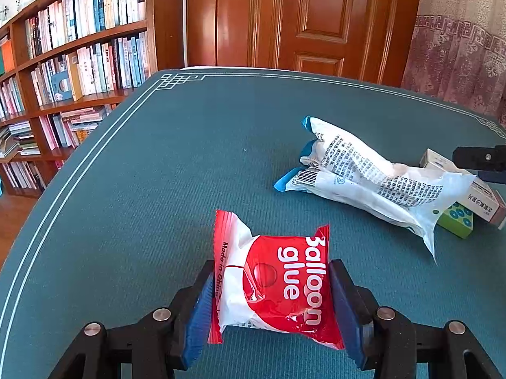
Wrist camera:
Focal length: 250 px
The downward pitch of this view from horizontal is 45 deg.
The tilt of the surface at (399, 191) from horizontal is 78 deg.
